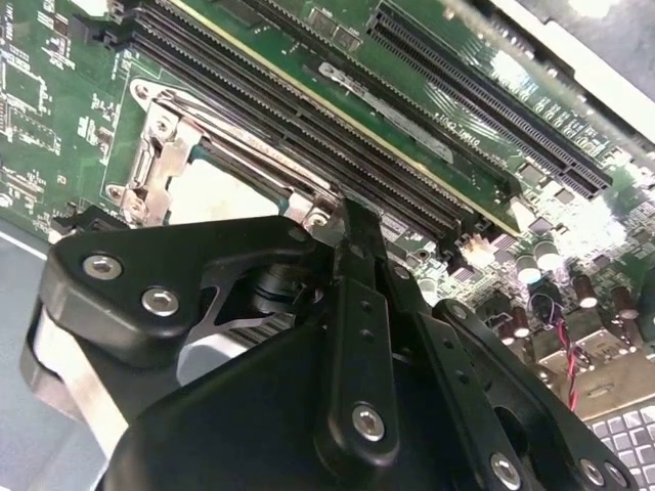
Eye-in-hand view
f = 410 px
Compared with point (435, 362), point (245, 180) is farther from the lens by 7.2 centimeters.
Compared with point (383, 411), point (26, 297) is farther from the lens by 13.4 centimeters.
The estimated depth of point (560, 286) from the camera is 16.6 centimeters.
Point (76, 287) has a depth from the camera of 6.7 centimeters.
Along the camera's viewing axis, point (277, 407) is 6.8 centimeters out.
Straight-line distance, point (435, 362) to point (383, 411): 2.4 centimeters.
